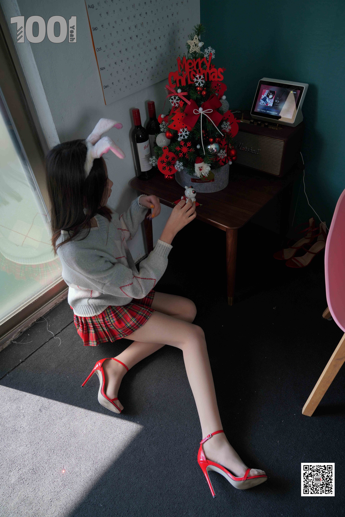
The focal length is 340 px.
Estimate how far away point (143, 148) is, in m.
1.473
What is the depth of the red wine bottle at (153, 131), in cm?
156.6
